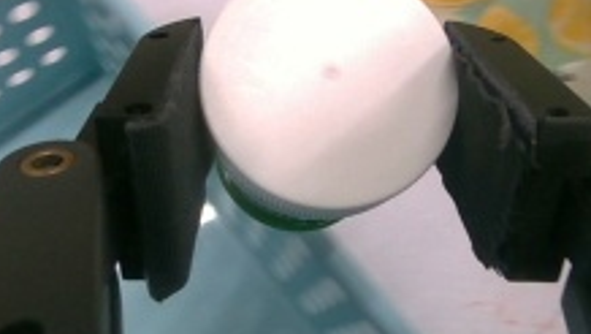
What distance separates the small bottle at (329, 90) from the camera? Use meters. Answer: Roughly 0.082 meters from the viewpoint.
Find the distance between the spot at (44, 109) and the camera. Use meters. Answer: Somewhere near 0.241 meters.
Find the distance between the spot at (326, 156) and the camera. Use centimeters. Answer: Estimated at 8.1 centimeters.
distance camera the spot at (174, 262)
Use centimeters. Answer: The depth is 7.8 centimeters.
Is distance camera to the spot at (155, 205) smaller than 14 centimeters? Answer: yep
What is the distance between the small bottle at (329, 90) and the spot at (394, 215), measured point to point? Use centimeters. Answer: The distance is about 16.9 centimeters.
